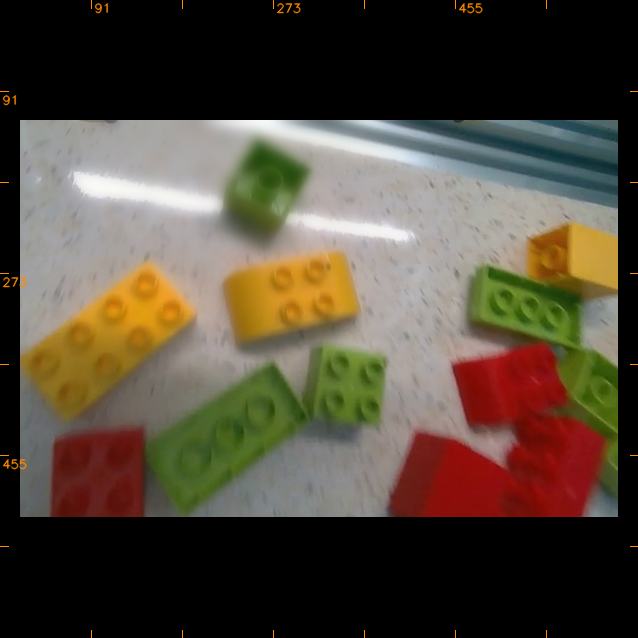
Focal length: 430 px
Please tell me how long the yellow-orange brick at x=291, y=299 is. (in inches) 2.4
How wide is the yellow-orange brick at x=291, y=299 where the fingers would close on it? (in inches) 1.2
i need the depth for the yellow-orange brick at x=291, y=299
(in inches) 7.6
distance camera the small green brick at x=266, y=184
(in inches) 8.1
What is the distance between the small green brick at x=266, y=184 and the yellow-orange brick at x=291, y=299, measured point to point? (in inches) 2.2
